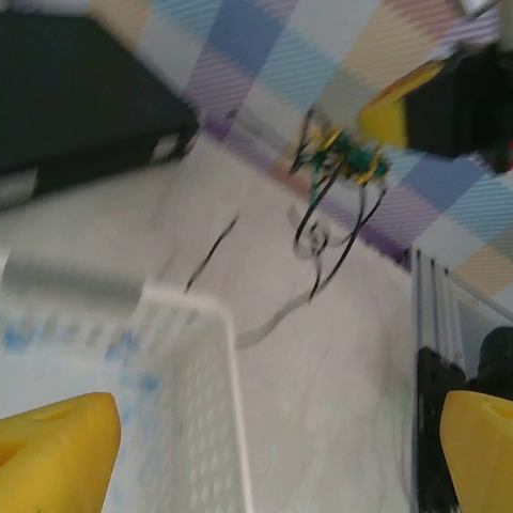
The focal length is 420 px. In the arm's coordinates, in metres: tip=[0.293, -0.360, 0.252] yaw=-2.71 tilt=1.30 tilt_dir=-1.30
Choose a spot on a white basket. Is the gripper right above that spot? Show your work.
White basket: pixel (36, 336)
Spot straight below the gripper: below the image
Error right in the image ≈ -0.071 m
Error up in the image ≈ 0.128 m
Image right, in the arm's axes = (cos(yaw), sin(yaw)) = (cos(-2.71), sin(-2.71)) = (-0.908, -0.418)
Image up, in the arm's axes = (-sin(yaw), cos(yaw)) = (0.418, -0.908)
Move = error right × image right + error up × image up = -0.071 × (-0.908, -0.418) + 0.128 × (0.418, -0.908) = (0.118, -0.087) m
New position = tip + move = (0.293, -0.360) + (0.118, -0.087) = (0.411, -0.447) m
Length of the move = √(0.118² + (-0.087)²) = 0.147 m
Lined up (within 0.02 m)? 0.147 ≥ 0.02, so no
